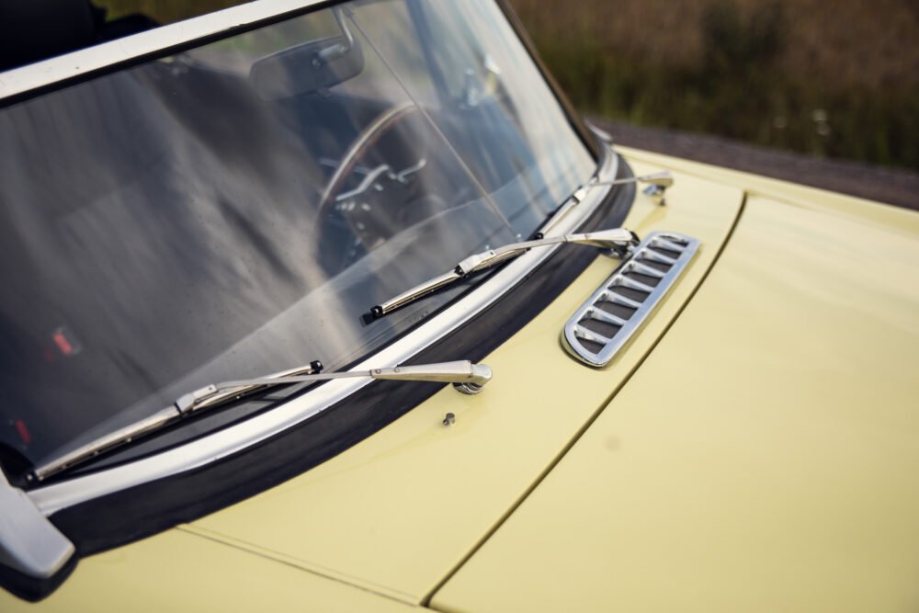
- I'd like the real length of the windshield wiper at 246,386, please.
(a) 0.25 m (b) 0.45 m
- b
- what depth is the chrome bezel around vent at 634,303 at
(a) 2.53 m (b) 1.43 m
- b
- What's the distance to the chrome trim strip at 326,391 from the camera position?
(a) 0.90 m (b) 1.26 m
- b
